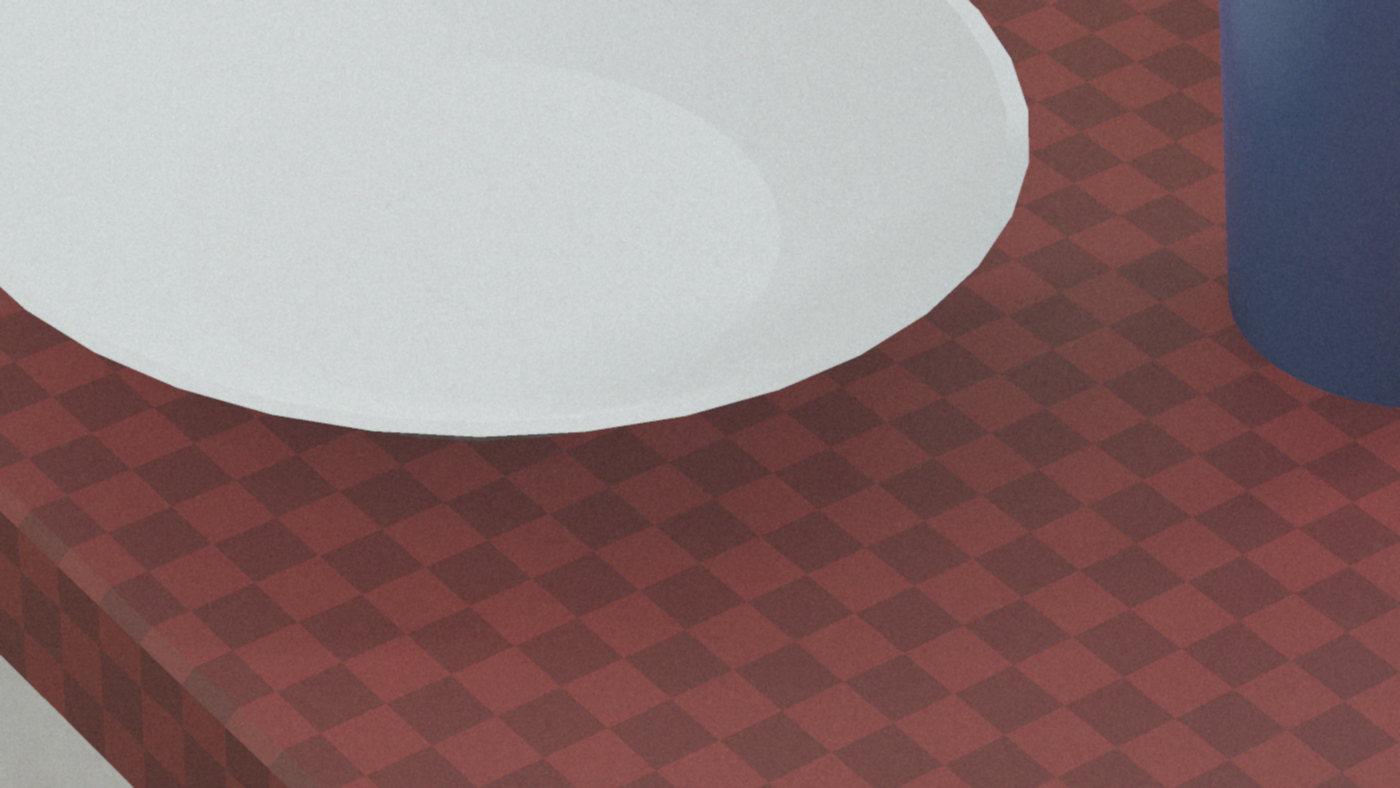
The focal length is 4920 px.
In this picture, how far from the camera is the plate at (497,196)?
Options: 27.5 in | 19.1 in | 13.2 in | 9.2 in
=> 27.5 in
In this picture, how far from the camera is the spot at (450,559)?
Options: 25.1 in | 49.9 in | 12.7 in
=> 25.1 in
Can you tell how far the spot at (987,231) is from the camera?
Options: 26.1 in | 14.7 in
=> 26.1 in
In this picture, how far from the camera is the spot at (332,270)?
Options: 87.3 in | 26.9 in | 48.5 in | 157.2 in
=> 26.9 in
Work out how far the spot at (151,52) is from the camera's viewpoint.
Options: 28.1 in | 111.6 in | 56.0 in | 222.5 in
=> 28.1 in
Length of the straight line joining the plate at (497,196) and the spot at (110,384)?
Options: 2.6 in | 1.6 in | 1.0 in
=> 2.6 in
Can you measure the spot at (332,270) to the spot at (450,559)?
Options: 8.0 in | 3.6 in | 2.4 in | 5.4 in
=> 2.4 in
